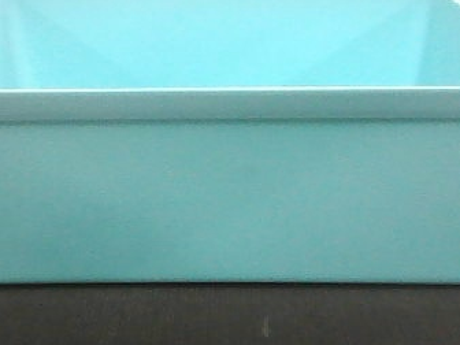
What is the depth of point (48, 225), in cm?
30.6
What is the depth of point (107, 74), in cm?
51.0
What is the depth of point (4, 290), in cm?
32.2
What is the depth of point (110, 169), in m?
0.294
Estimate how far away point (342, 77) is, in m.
0.507
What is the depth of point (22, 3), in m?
0.494
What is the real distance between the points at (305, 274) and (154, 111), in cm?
10.6
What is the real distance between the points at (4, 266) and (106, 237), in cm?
5.1
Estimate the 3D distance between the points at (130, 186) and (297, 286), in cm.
9.2
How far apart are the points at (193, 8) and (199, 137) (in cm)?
23.2
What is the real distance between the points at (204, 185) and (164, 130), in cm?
3.2
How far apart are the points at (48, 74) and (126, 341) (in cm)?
28.1
